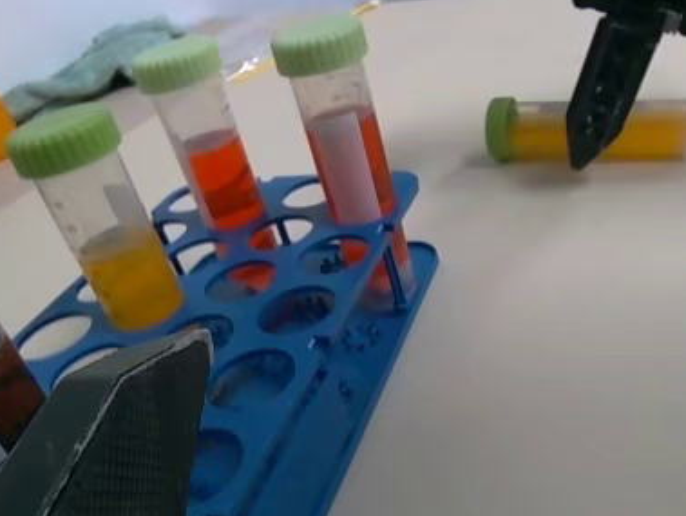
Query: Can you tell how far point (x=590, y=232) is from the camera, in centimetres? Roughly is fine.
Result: 32
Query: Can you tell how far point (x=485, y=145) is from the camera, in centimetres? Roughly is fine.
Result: 42
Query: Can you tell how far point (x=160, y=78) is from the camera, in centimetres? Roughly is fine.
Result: 28
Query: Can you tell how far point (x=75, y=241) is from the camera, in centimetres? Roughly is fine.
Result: 24
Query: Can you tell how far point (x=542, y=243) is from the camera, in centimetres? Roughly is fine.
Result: 32
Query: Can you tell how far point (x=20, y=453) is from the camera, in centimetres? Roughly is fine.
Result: 7
